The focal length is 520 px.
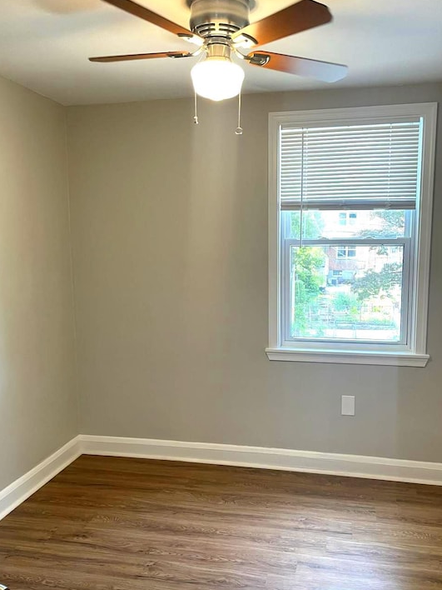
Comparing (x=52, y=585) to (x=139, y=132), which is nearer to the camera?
(x=52, y=585)

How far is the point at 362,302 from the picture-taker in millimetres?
3356

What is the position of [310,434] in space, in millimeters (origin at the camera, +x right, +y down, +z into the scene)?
(603, 936, 3445)

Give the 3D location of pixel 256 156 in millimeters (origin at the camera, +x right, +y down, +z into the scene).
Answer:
(229, -885, 3336)

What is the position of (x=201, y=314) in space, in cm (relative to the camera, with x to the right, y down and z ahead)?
(-14, 13, 352)

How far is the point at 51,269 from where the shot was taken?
3433 millimetres

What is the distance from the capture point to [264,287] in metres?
3.41

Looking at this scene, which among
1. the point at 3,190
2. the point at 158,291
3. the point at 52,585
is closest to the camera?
the point at 52,585

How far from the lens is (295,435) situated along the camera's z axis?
11.4 feet

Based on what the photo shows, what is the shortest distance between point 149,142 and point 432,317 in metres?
2.14

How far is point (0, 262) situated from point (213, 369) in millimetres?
1514

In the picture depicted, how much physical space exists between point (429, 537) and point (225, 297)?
183 centimetres

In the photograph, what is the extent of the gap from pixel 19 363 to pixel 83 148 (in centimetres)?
151

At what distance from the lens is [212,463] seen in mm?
3582

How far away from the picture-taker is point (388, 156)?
10.5 feet

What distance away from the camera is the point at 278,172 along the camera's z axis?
10.9ft

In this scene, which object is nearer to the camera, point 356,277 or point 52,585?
point 52,585

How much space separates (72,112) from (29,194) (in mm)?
742

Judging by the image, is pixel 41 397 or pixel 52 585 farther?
pixel 41 397

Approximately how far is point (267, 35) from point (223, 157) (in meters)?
1.51

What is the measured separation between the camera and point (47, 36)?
7.70ft

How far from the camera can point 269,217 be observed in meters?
3.34

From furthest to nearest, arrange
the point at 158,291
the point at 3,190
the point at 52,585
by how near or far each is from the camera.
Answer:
the point at 158,291 > the point at 3,190 > the point at 52,585
